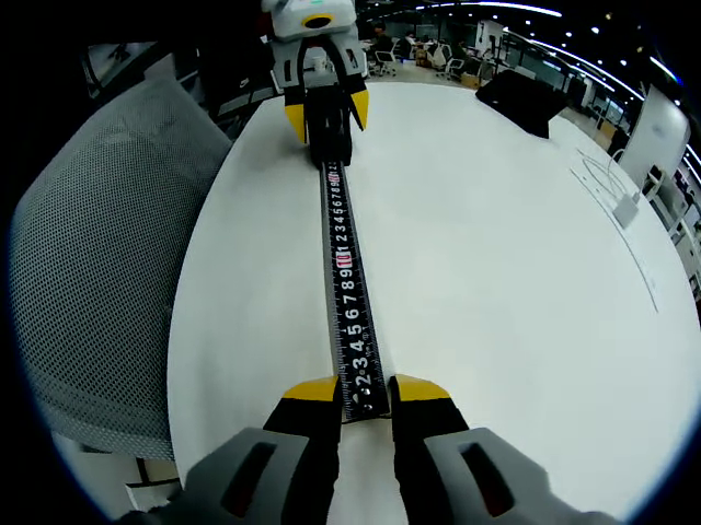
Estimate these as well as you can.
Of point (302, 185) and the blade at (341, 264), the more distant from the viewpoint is point (302, 185).
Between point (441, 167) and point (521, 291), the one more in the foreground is point (521, 291).
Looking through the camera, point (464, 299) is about 0.153 meters away.
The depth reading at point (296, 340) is 0.142 meters.
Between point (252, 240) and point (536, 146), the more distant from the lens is point (536, 146).
